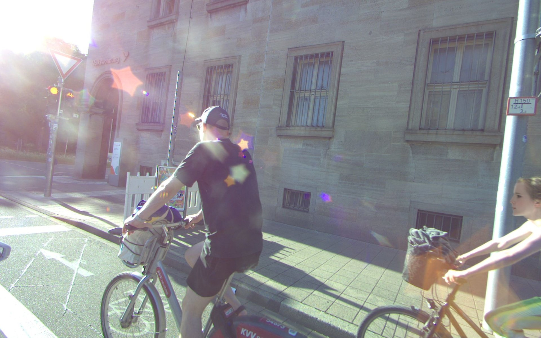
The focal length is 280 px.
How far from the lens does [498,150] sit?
17.7ft

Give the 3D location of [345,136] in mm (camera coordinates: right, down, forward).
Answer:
(1852, -969, 6947)

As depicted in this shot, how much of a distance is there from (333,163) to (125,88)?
32.9 ft

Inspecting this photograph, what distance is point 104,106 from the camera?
46.2ft

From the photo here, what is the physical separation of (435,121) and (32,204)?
1026 centimetres

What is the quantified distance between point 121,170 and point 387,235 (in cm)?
1020

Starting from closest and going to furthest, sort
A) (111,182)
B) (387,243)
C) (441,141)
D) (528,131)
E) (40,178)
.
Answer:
(528,131), (441,141), (387,243), (111,182), (40,178)

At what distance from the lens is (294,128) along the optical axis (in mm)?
7615

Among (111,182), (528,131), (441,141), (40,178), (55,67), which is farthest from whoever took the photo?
(40,178)

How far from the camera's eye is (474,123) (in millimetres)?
5642

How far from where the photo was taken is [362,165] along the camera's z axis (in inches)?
264

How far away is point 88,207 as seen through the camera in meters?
7.49

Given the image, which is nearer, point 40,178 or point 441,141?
point 441,141

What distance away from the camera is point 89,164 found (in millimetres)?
13825

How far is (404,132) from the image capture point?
626cm

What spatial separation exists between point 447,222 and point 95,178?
49.5 ft

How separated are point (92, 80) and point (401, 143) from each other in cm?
1433

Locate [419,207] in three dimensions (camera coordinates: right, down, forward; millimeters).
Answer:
(3210, 642, 6033)

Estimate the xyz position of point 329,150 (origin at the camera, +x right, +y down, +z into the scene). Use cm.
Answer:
(150, -65, 715)

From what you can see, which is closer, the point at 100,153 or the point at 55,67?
the point at 55,67

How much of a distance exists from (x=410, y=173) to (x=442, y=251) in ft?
5.54

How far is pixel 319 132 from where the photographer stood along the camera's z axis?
284 inches
